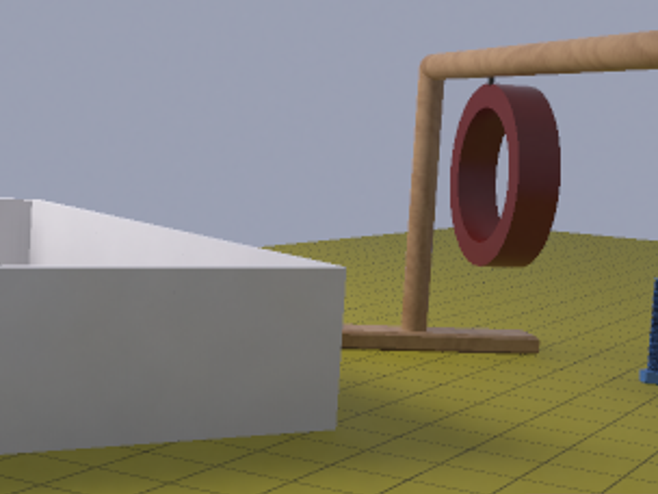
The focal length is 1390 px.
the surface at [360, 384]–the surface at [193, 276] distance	0.19 m.
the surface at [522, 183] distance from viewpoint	0.73 m.
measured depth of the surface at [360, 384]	0.75 m.
